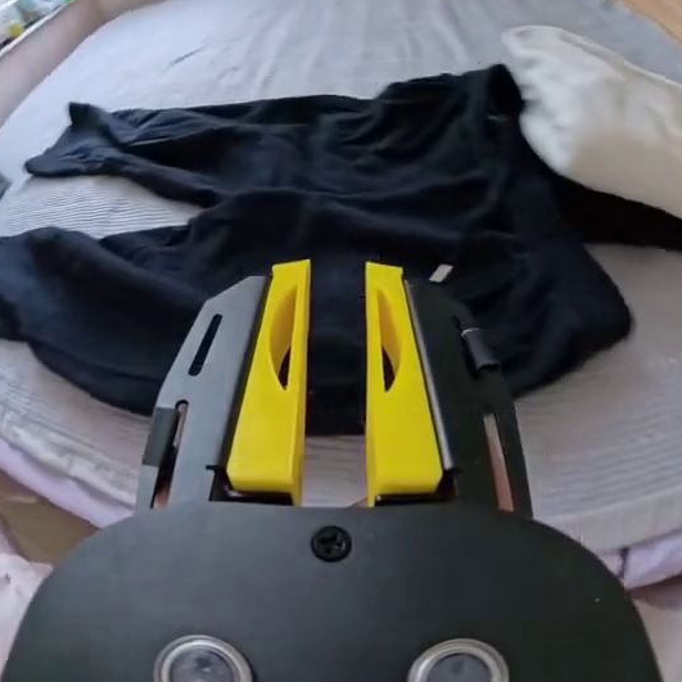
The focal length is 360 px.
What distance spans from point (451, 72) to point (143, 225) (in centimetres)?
62.2

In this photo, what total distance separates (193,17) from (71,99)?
0.602 meters

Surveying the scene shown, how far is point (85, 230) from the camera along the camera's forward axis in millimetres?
521

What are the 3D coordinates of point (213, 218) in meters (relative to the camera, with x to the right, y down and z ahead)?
(-0.161, -0.148, 0.413)

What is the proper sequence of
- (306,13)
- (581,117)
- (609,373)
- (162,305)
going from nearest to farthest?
1. (581,117)
2. (609,373)
3. (162,305)
4. (306,13)

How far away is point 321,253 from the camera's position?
1.280 feet

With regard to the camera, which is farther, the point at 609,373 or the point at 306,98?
the point at 306,98

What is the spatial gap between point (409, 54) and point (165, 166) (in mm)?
545

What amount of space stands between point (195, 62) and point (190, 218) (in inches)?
28.12

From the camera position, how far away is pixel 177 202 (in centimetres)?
50.1

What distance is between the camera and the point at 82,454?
369 millimetres

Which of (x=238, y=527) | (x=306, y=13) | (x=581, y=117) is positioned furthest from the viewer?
(x=306, y=13)

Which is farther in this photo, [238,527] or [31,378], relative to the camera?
[31,378]

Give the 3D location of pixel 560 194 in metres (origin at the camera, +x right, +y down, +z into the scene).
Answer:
(0.238, -0.145, 0.318)

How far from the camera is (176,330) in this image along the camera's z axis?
1.258 ft

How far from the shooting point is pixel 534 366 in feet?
0.990

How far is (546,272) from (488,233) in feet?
0.245

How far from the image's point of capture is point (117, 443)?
1.202 ft

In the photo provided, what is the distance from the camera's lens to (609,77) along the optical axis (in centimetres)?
23.9

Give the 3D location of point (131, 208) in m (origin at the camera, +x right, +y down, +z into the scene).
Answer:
(-0.361, -0.210, 0.520)

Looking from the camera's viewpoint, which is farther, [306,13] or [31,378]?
[306,13]

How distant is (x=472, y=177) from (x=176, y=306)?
0.371 m

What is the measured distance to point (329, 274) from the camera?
37.4 cm
